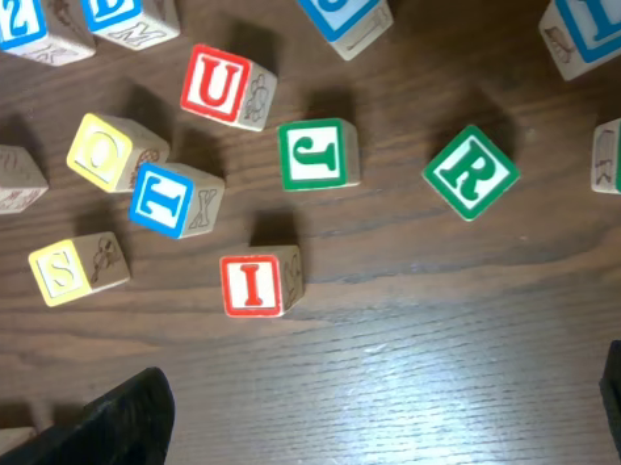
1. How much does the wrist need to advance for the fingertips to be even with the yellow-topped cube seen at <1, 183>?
5.6 inches from the fingertips.
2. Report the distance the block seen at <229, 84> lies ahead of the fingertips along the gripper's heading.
Roughly 5.1 inches ahead of the tips.
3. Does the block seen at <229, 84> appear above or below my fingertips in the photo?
In the photo, the block seen at <229, 84> is above the fingertips.
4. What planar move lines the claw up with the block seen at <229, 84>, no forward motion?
2.6 inches to the left and 2.1 inches up should do it.
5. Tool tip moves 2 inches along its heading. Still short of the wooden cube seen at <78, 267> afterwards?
Yes.
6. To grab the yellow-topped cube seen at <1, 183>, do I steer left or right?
Left, judging by the image.
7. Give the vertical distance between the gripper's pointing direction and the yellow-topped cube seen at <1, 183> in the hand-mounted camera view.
Offset is 0.1 inches up.
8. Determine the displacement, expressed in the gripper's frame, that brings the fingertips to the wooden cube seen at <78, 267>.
The fingertips will meet the wooden cube seen at <78, 267> after a gripper-frame move of 6.0 inches to the left, 1.4 inches down and 4.7 inches forward.
